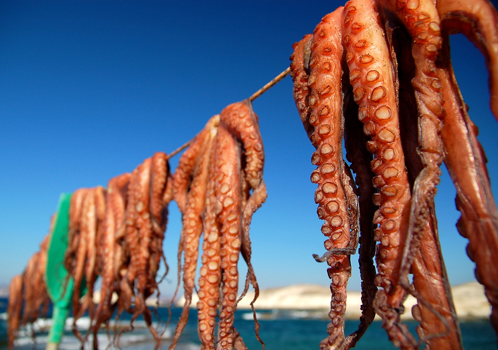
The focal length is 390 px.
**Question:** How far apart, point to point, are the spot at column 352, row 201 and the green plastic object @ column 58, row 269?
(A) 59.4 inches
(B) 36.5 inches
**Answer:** A

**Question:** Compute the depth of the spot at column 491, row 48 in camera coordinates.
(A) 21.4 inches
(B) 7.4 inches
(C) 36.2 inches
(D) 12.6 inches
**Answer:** A

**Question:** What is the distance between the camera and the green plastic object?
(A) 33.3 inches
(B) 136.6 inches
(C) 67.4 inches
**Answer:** C

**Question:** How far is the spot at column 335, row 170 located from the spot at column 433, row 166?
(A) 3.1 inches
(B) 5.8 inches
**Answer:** B

